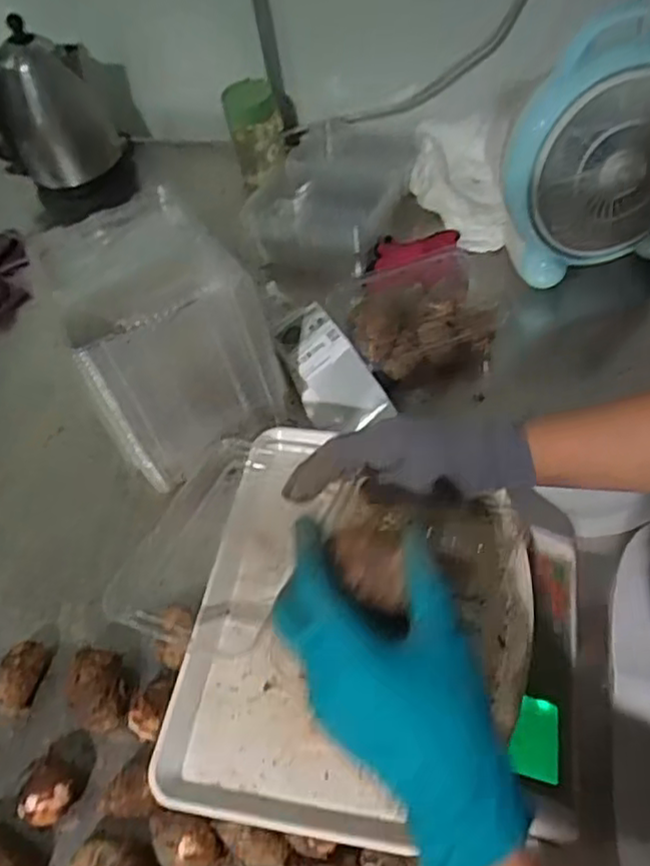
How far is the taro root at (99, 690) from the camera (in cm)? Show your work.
Edge pixels: (100, 648), (100, 735)
Actual size ≈ 7.5 cm
Size in the image = 735 − 648 = 87 px
Focal length ≈ 670 px
Distance = focal length × actual size ÷ size in the image = 670 × 7.5 ÷ 87 = 57.8 cm
